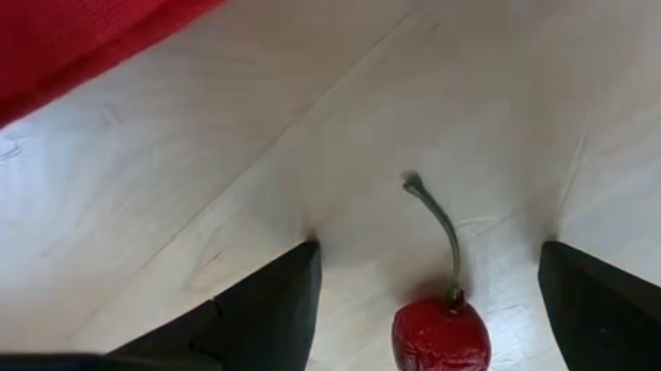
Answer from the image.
Input: If I'm looking through this camera, how far away is the point at (326, 45)?
1: 2 centimeters
2: 8 centimeters
3: 4 centimeters
4: 17 centimeters
Output: 2
Input: Quick one: the point at (625, 106) nearer the lens than the point at (459, 264)?
1: Yes
2: No
Output: 1
Input: Does the point at (326, 278) lie farther from the camera than the point at (217, 22)?
1: No
2: Yes
Output: 2
Input: What's the camera depth reading for the point at (178, 143)?
1: 9 centimeters
2: 5 centimeters
3: 1 centimeter
4: 3 centimeters
Output: 1
Input: Say the depth of the point at (115, 161).
1: 1 centimeter
2: 4 centimeters
3: 10 centimeters
4: 2 centimeters
Output: 3
Input: How far is the point at (625, 106) to the point at (178, 143)?
1: 13 centimeters
2: 8 centimeters
Output: 2
